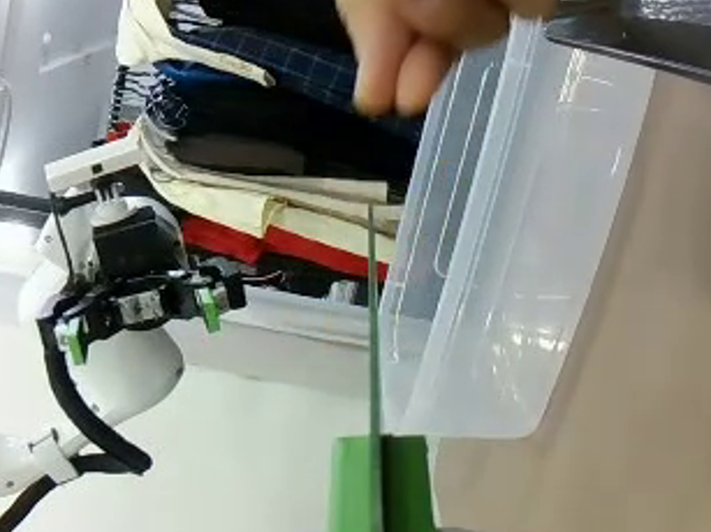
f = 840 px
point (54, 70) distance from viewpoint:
4.61m.
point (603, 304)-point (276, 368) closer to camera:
Point (603, 304).
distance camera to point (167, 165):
1.83m.
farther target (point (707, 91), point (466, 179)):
Point (466, 179).
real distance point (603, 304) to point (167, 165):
1.45m.
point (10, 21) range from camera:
3.77m.
